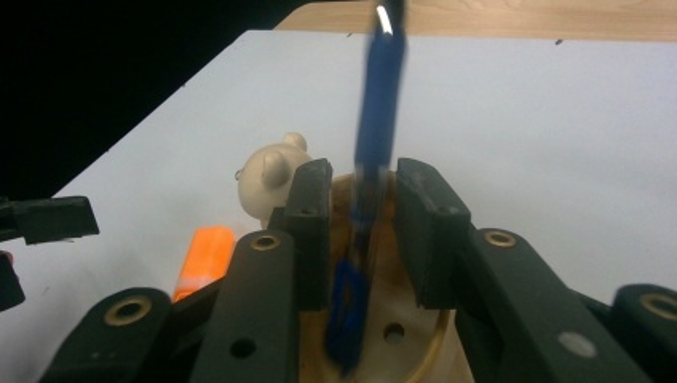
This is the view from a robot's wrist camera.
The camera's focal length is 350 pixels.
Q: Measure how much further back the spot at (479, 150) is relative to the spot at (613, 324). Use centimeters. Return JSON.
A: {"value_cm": 15}
